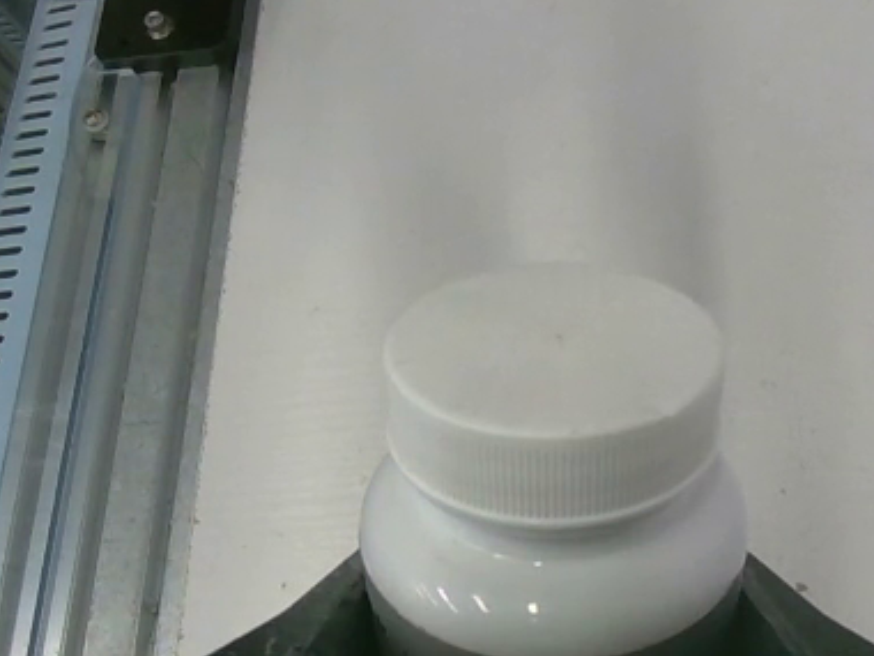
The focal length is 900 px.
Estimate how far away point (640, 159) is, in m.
0.378
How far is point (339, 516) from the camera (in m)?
0.343
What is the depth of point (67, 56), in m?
0.442
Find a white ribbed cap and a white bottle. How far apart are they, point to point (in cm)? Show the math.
White ribbed cap: at (555, 394), depth ≈ 9.4 cm
White bottle: at (555, 523), depth ≈ 9.4 cm
Offset across the image ≈ 1.3 cm
Depth offset = 9.4 - 9.4 = 0.0 cm
Distance = √(offset across the image² + depth offset²) = √(1.3² + 0.0²) = 1.3 cm
